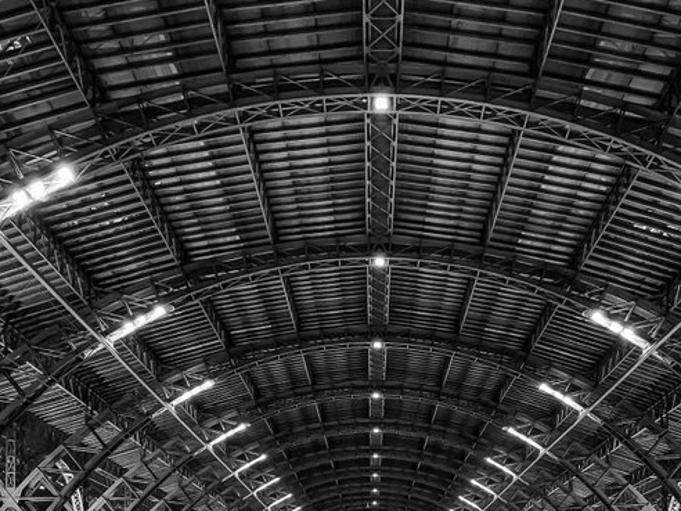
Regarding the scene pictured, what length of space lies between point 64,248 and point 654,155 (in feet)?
69.1

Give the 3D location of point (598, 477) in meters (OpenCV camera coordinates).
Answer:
(16.62, 14.26, 75.20)

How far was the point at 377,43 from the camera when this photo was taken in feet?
109

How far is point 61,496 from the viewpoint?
2324 inches

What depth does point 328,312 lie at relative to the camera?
57.1 metres

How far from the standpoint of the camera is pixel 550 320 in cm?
5310

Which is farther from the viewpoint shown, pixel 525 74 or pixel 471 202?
pixel 471 202

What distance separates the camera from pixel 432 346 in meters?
58.4

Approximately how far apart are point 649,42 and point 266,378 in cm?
4018

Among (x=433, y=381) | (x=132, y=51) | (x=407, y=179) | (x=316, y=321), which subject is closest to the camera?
(x=132, y=51)

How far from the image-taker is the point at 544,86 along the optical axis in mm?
33690

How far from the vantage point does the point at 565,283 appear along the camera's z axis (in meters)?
46.9

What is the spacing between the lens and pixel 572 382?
192 feet

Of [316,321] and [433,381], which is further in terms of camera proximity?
[433,381]

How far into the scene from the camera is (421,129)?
38470 millimetres

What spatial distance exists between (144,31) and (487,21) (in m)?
9.01

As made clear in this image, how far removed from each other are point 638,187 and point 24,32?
1969 centimetres

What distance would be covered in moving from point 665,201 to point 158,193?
17.0m

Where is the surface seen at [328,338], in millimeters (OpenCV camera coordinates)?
(-582, 4131, 58730)

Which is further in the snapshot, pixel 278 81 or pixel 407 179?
pixel 407 179

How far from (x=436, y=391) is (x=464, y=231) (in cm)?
2478

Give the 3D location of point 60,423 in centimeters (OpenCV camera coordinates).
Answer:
(-1515, 907, 6424)

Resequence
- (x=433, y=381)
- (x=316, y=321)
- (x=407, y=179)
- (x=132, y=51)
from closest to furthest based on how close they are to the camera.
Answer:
(x=132, y=51) → (x=407, y=179) → (x=316, y=321) → (x=433, y=381)
